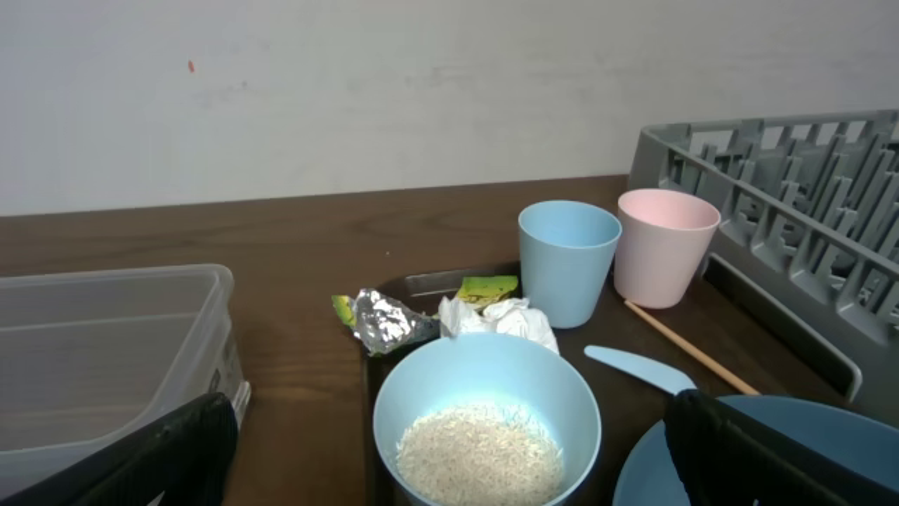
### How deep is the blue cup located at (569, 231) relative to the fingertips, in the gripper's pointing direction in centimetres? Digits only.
26.8

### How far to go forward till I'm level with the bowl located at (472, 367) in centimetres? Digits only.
15.4

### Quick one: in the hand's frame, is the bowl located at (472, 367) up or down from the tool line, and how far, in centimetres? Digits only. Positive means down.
11.7

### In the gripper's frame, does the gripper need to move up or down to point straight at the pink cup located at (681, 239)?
down

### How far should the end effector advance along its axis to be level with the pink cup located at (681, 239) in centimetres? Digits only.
23.4

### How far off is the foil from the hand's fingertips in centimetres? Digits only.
24.0

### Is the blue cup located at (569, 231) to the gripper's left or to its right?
right

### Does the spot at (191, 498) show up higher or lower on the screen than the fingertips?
lower

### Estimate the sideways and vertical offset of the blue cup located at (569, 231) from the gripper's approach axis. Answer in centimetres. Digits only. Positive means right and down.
(9.4, 7.3)

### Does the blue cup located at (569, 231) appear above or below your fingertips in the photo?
above

